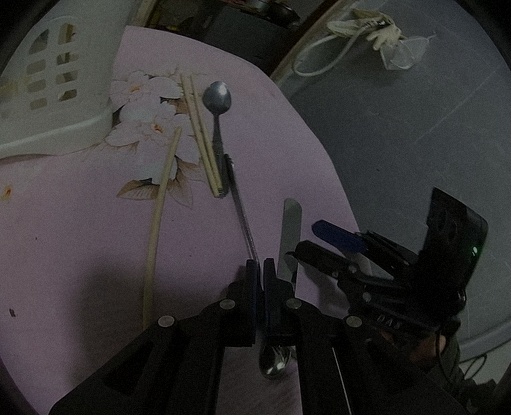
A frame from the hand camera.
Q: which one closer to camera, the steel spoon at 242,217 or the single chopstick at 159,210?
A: single chopstick
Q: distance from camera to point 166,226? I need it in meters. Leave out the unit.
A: 0.115
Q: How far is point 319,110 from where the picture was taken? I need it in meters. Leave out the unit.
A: 0.785
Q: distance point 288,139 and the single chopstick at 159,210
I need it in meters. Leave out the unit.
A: 0.199
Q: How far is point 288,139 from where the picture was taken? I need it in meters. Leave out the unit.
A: 0.251
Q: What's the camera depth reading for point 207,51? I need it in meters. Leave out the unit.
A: 0.285
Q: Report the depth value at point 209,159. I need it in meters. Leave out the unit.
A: 0.162
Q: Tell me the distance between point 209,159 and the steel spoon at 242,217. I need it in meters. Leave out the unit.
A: 0.059
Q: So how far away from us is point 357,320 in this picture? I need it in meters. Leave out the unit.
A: 0.065
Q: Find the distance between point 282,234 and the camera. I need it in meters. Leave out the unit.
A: 0.167
